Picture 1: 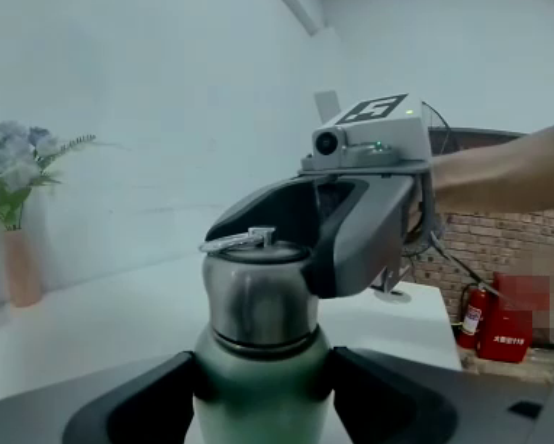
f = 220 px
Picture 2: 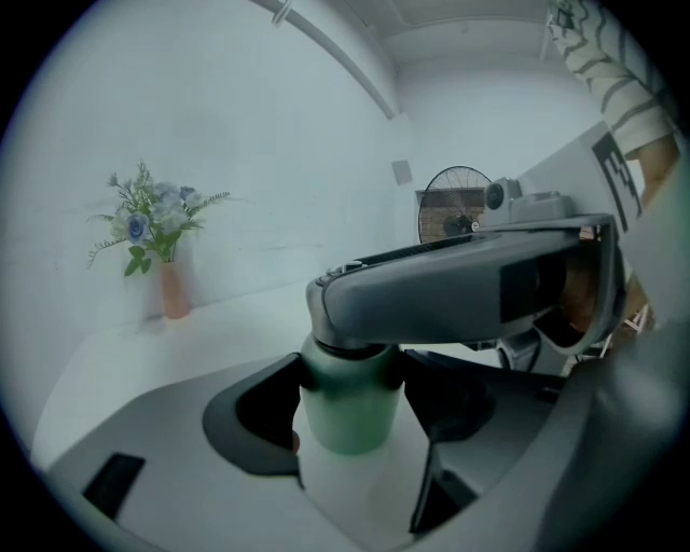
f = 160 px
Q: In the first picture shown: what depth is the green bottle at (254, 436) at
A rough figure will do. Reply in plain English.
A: The camera is 8 centimeters from the green bottle at (254, 436).
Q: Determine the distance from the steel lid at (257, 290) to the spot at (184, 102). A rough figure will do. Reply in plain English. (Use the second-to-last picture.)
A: It's about 65 centimeters.
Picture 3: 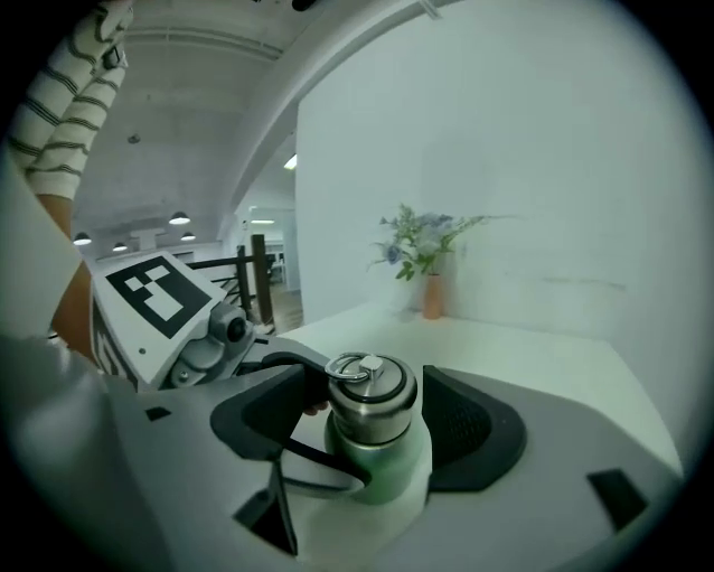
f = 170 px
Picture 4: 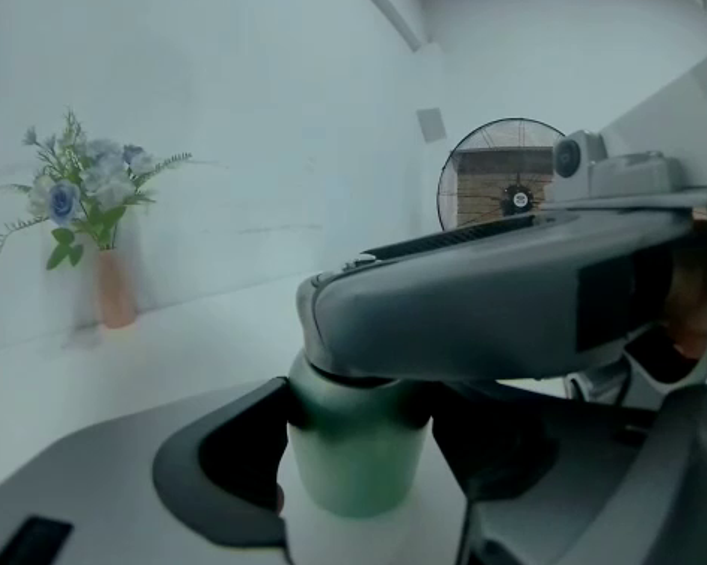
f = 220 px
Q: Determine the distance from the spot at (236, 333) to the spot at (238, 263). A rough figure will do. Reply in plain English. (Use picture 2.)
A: The distance is about 24 centimeters.
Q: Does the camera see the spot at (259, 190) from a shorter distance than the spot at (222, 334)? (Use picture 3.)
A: no
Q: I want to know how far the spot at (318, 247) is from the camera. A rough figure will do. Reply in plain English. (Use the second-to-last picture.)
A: Estimated at 89 centimeters.
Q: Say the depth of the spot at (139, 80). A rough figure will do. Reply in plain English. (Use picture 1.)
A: Depth: 42 centimeters.
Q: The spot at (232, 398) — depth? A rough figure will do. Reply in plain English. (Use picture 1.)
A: Maybe 8 centimeters.
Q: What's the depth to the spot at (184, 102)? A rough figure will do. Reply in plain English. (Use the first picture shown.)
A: Looks like 55 centimeters.
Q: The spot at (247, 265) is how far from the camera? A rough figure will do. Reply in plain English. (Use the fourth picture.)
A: It's about 51 centimeters away.
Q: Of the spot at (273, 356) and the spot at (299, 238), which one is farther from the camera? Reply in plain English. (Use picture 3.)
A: the spot at (299, 238)
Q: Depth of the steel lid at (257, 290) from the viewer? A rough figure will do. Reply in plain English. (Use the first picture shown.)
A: It's roughly 7 centimeters from the lens.
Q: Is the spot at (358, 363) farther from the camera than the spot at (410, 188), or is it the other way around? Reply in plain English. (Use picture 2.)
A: The spot at (410, 188) is the more distant one.
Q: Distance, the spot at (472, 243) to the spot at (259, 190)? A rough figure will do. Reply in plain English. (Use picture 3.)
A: I'd say 459 centimeters.
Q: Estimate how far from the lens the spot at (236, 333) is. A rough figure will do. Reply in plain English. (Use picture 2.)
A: I'd say 26 centimeters.
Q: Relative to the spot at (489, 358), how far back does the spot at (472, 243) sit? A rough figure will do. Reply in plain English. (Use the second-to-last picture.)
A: 13 centimeters more distance.
